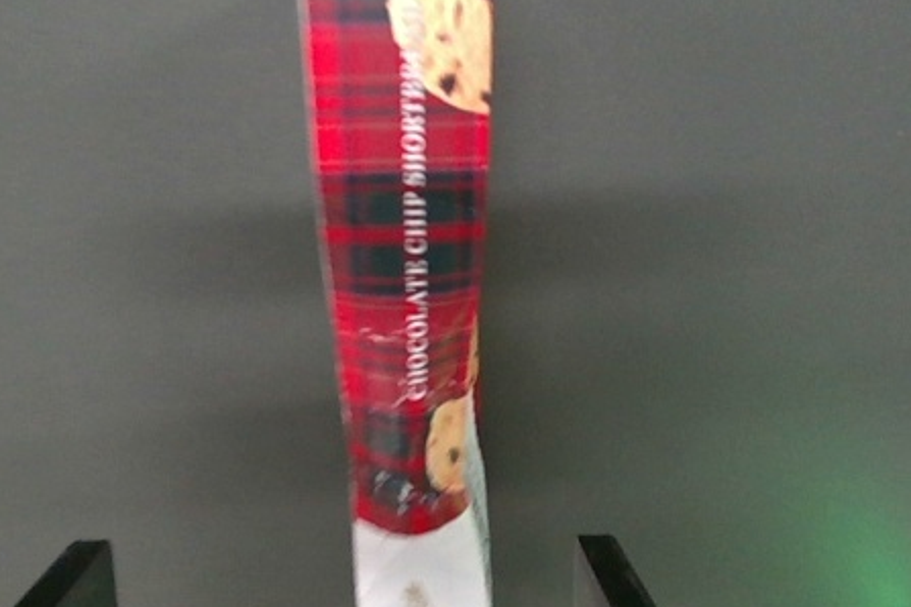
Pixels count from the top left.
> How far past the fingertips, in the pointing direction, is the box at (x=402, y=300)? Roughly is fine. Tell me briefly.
Roughly 46 millimeters.
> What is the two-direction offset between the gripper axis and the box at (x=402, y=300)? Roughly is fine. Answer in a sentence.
It's 14 millimeters right and 42 millimeters up in the gripper's frame.
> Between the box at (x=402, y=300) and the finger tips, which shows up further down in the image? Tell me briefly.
In the image, the finger tips appear further down.
